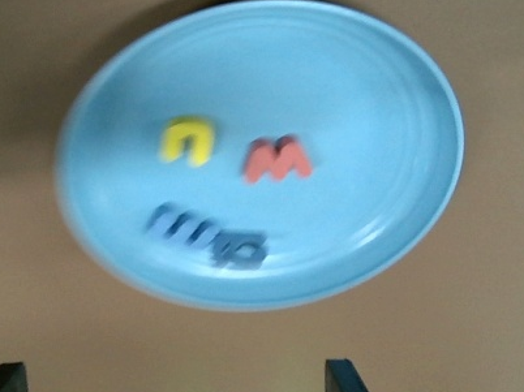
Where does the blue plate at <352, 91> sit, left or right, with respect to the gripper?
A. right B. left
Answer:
A
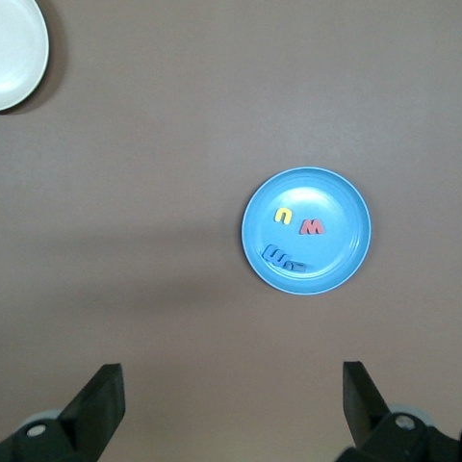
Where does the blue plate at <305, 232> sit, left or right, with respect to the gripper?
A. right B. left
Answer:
A
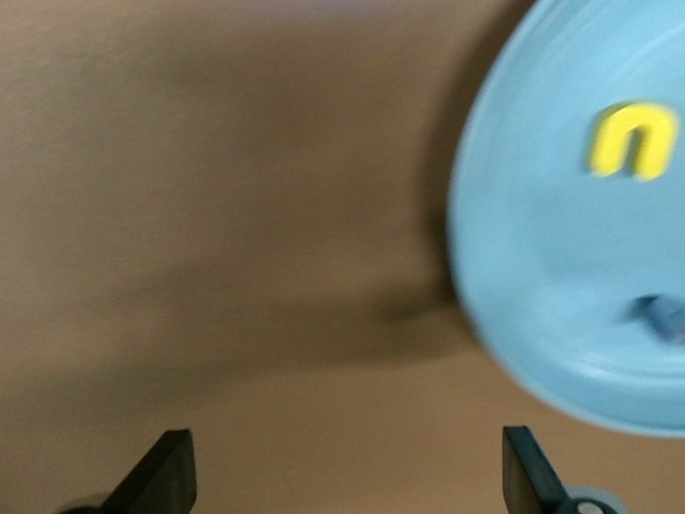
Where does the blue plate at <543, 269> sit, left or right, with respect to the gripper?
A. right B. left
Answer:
A
